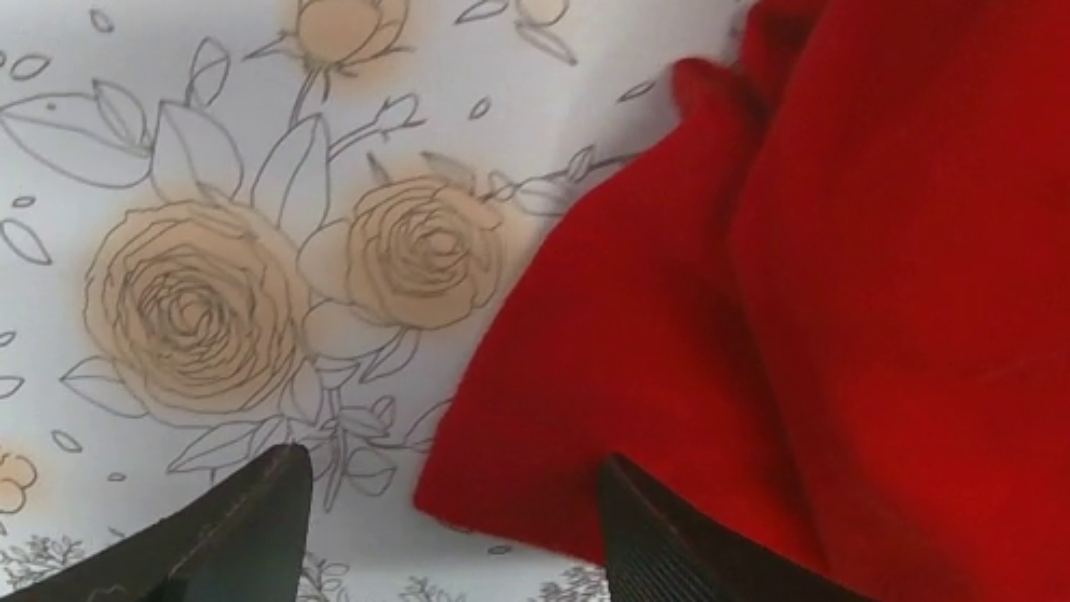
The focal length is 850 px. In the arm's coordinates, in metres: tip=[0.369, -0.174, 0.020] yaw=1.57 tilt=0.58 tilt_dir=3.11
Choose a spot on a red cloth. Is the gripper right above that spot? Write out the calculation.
Red cloth: pixel (889, 134)
Spot straight below the gripper: (445, 458)
Gap right in the picture ≈ 0.051 m
Gap up in the picture ≈ 0.059 m
Picture right, in the arm's axes = (cos(yaw), sin(yaw)) = (cos(1.57), sin(1.57)) = (0.001, 1.000)
Picture up, in the arm's axes = (-sin(yaw), cos(yaw)) = (-1.000, 0.001)
Move = gap right × picture right + gap up × picture up = 0.051 × (0.001, 1.000) + 0.059 × (-1.000, 0.001) = (-0.059, 0.051) m
Target = tip + move = (0.369, -0.174) + (-0.059, 0.051) = (0.310, -0.123) m
Length of the move = √((-0.059)² + 0.051²) = 0.078 m
Lined up (within 0.02 m)? 0.078 ≥ 0.02, so no
